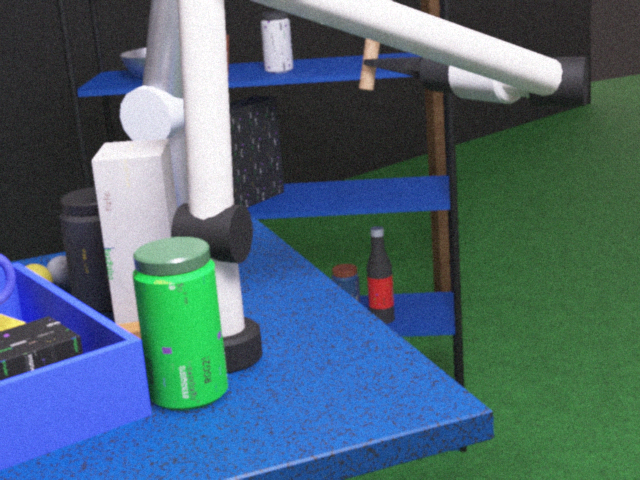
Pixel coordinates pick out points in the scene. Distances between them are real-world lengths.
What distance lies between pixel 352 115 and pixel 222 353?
4.028 meters

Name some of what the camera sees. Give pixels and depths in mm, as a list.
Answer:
- box (132, 210): 1160 mm
- jar (179, 323): 992 mm

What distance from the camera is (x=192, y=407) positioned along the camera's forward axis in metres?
1.021

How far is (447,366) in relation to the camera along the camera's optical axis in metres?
3.118

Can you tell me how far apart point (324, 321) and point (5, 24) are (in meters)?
2.985

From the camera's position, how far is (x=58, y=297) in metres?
1.126

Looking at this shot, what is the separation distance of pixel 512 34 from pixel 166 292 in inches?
192.09

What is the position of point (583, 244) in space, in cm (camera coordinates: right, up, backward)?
(94.6, -1.6, -398.6)

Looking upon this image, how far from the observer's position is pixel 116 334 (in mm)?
1021

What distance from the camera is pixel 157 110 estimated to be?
132.0 cm

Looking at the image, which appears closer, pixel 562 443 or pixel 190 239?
pixel 190 239

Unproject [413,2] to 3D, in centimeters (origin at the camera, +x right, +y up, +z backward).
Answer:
(43.0, 109.3, -511.1)

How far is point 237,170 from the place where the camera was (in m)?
2.522

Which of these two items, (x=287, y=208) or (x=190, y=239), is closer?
(x=190, y=239)

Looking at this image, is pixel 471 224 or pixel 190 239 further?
pixel 471 224

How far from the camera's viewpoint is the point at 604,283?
11.869 ft

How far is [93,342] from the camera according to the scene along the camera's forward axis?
107.5cm

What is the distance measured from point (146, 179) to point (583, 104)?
51.0 cm
